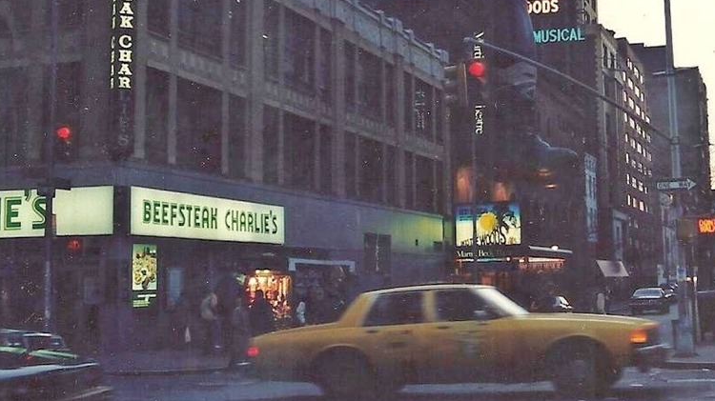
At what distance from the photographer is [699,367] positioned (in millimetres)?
16948

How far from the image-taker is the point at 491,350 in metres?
11.7

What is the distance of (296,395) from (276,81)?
21.0 meters

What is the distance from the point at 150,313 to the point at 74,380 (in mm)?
16501

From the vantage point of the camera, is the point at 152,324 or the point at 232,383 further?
the point at 152,324

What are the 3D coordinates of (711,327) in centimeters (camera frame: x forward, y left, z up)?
(2301, -853, -306)

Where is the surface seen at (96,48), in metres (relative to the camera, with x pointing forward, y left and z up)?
(25.35, 6.94, 4.06)

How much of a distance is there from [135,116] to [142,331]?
18.9ft

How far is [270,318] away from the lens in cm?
2058

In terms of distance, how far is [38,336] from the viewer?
9654 millimetres

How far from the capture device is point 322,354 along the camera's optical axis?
12136mm

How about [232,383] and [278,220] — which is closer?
[232,383]

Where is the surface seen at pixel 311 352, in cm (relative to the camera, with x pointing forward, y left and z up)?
(1214, 59, -194)

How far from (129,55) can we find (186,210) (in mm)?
4742

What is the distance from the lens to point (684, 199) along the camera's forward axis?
22.1m

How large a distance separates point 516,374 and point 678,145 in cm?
956

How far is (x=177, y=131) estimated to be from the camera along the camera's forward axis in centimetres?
2796

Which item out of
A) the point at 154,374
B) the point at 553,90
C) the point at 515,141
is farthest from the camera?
the point at 553,90

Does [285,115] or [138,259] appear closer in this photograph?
[138,259]

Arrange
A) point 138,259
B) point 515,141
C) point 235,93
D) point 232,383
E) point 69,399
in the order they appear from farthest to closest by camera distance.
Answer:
point 515,141, point 235,93, point 138,259, point 232,383, point 69,399

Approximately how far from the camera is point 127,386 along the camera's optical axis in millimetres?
16694

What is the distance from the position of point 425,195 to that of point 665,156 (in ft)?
98.8

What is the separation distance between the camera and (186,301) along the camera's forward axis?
24646 mm
